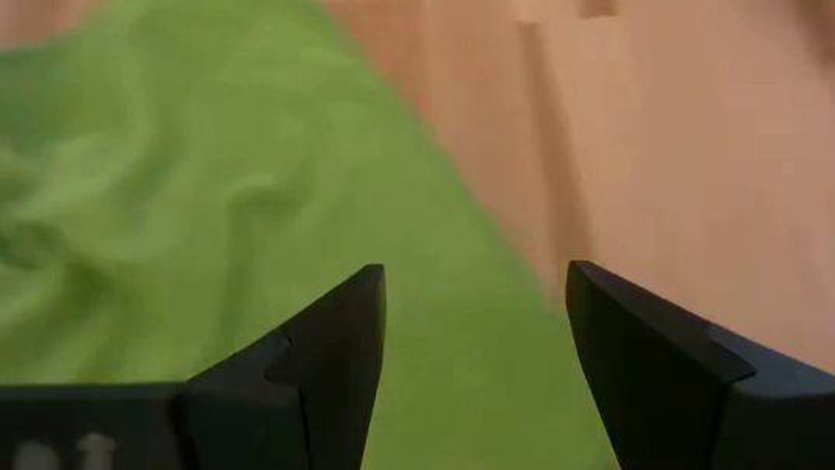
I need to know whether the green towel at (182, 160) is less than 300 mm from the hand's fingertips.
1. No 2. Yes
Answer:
2
